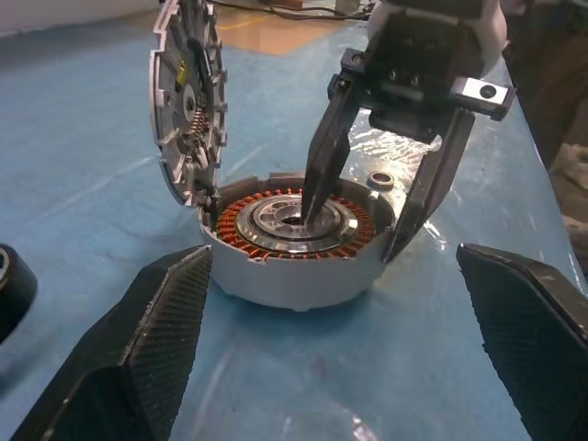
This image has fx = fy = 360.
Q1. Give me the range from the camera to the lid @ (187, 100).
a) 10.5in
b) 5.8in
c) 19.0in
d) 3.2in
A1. b) 5.8in

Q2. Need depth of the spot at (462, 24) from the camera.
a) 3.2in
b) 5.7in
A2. b) 5.7in

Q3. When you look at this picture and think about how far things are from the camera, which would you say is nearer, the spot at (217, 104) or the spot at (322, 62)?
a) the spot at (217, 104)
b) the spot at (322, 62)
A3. a) the spot at (217, 104)

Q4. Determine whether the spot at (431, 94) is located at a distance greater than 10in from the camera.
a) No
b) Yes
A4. a) No

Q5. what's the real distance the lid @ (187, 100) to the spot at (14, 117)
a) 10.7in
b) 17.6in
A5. a) 10.7in

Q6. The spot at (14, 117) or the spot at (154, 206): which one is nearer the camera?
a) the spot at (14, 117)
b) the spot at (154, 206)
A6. b) the spot at (154, 206)

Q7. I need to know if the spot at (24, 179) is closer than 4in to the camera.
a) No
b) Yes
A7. a) No

